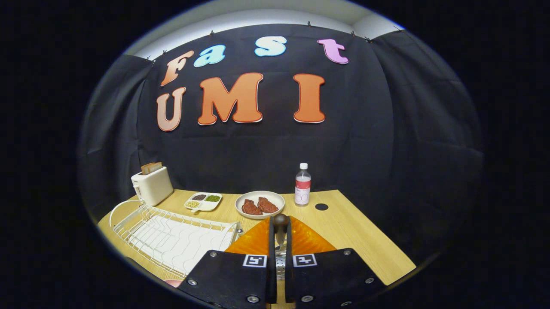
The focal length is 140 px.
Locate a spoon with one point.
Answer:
[281,222]

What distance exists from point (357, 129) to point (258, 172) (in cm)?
54.7

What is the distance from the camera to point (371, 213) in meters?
0.69

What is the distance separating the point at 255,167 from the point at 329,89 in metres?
0.57

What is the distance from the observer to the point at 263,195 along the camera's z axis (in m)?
0.57

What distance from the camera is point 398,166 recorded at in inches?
21.31

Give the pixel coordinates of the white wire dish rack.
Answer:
(172, 238)

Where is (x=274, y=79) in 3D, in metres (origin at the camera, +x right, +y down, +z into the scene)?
(-0.024, -0.441, 0.564)

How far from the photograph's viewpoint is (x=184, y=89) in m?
0.56

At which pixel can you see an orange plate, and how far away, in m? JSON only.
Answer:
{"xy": [253, 244], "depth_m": 0.081}

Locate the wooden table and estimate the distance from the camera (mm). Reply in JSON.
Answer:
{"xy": [356, 240], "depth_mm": 284}

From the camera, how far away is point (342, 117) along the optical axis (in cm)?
60.6

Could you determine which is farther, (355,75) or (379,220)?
(379,220)

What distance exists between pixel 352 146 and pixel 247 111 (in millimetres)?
544

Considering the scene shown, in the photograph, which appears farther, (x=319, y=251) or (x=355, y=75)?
(x=355, y=75)

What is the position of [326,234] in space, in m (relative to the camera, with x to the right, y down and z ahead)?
(0.134, 0.244, 0.333)

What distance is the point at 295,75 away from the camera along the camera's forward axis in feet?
1.83

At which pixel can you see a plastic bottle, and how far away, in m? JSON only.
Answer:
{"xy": [302, 185], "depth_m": 0.486}

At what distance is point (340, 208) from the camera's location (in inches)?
18.07

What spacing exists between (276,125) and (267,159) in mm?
189

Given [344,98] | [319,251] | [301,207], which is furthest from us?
[344,98]

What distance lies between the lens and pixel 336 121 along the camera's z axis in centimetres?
61.2
